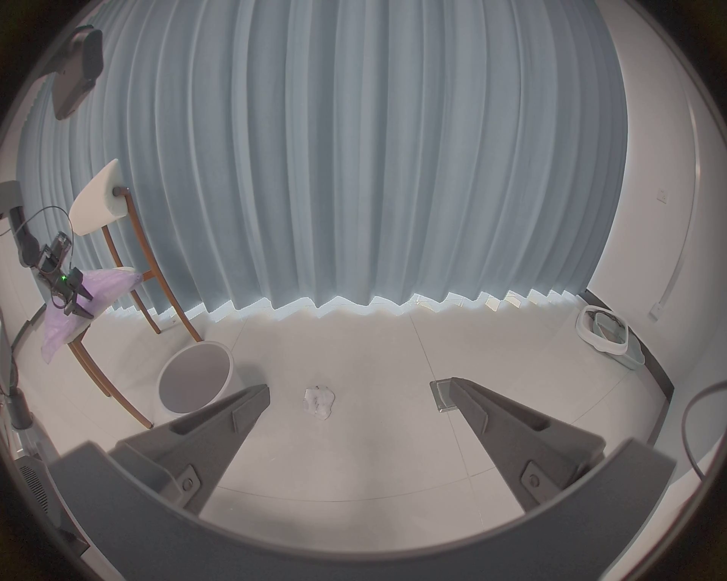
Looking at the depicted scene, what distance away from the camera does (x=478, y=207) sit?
703 millimetres

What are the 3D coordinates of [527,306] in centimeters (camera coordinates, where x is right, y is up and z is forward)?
(97.2, -9.3, 94.3)

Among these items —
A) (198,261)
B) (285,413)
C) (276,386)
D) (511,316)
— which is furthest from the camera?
(511,316)

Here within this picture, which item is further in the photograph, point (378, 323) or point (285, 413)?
point (378, 323)

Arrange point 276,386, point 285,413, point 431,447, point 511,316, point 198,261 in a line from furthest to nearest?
point 511,316
point 198,261
point 276,386
point 285,413
point 431,447

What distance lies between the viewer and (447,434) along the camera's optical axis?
0.469 metres

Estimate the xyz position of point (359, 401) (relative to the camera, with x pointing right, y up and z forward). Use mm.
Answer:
(-11, -351, 574)

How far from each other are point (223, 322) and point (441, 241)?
110.0 centimetres

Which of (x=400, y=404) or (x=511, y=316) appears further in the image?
(x=511, y=316)

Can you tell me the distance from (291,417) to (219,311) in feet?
2.394

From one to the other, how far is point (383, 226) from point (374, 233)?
49mm

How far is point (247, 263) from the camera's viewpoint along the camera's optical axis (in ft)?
2.713

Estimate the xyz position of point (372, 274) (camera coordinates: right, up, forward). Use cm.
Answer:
(4.5, 7.2, 86.3)

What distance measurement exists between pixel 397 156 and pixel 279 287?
2.382 ft

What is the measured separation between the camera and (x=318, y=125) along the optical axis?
20.68 inches

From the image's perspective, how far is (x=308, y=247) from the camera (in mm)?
760

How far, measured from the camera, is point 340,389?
0.610 m

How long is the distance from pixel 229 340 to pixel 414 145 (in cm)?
107.5

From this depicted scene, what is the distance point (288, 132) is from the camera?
1.759 feet

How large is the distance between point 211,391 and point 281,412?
24.5cm

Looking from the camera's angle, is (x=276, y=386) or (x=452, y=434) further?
(x=276, y=386)

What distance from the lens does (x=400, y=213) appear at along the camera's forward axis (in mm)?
722

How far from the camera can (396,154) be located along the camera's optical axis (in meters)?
0.596
